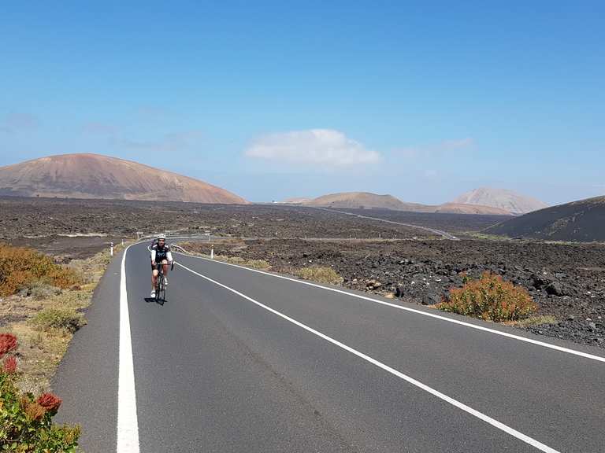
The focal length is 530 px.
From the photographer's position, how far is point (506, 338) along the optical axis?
32.2 feet

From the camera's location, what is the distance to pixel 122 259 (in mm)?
33250

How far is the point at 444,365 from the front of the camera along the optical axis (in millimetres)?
7961

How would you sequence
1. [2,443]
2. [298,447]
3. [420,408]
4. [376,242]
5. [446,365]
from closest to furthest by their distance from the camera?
[2,443] < [298,447] < [420,408] < [446,365] < [376,242]

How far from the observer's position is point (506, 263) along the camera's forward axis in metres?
34.0

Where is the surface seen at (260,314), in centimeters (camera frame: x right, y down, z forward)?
(-101, 212, 1273)

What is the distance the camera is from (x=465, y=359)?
27.1ft

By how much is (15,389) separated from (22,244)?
54.9 meters

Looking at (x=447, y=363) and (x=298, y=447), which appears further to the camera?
(x=447, y=363)

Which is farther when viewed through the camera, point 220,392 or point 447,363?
point 447,363

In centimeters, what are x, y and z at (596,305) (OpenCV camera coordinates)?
(984, 265, 1777)

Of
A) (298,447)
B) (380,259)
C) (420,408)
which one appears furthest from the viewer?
(380,259)

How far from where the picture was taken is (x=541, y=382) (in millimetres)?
6969

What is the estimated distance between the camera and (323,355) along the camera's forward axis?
338 inches

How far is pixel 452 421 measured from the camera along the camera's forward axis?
5.59 meters

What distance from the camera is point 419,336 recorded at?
33.0 ft

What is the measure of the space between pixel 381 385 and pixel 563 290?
16.2m

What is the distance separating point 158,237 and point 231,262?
19917 millimetres

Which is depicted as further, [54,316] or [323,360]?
[54,316]

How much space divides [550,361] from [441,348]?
1714 mm

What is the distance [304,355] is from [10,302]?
34.2ft

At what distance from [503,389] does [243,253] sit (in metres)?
41.5

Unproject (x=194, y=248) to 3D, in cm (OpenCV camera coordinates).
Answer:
(-1066, 215, 5269)
